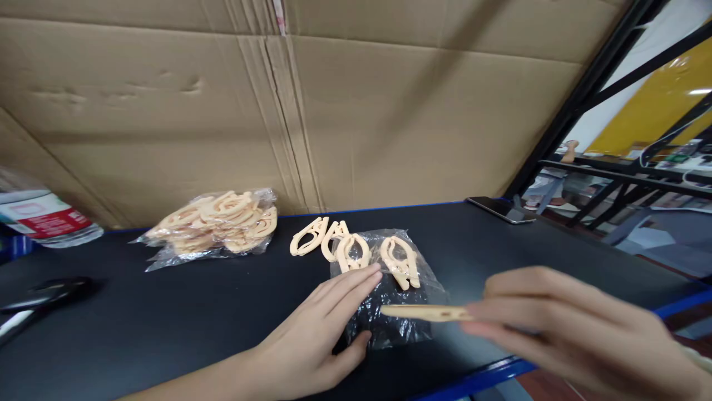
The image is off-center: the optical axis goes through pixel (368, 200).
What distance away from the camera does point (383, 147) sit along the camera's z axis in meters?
0.399

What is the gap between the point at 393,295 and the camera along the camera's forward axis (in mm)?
251

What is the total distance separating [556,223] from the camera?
0.462 metres

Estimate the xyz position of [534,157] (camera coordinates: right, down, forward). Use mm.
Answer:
(472, -163, 504)

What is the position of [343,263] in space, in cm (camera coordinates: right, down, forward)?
(-4.2, 14.0, 29.5)

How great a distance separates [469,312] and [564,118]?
0.623 meters

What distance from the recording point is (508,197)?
599mm

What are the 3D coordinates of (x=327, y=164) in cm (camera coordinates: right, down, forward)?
(-9.3, -10.4, 39.1)

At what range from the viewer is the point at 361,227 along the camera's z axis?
26.43 inches

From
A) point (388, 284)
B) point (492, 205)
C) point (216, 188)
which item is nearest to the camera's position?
point (388, 284)

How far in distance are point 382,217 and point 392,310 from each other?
504 millimetres

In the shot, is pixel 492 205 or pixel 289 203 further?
pixel 492 205

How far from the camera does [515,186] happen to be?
0.575 m

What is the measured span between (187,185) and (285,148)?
23.1 cm

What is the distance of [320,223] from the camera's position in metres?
0.400

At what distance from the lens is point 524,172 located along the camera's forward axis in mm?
538

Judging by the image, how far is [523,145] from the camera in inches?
18.98

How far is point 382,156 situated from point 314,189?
0.193 metres

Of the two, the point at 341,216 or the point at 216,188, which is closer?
the point at 216,188

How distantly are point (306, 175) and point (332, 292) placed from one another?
31.4 centimetres

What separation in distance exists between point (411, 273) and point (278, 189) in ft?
1.203

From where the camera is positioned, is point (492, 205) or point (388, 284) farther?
point (492, 205)

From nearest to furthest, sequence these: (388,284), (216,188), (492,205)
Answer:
1. (388,284)
2. (216,188)
3. (492,205)
